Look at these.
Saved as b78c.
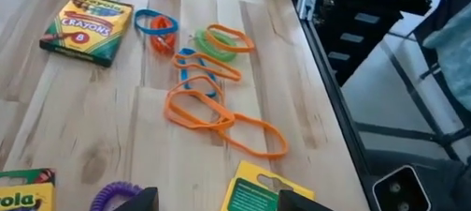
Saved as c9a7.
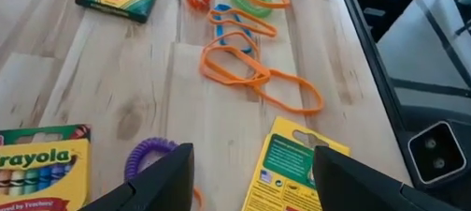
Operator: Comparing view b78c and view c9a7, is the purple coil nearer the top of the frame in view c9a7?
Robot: yes
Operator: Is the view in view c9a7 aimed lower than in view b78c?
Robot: yes
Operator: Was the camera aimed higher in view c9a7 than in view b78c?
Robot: no
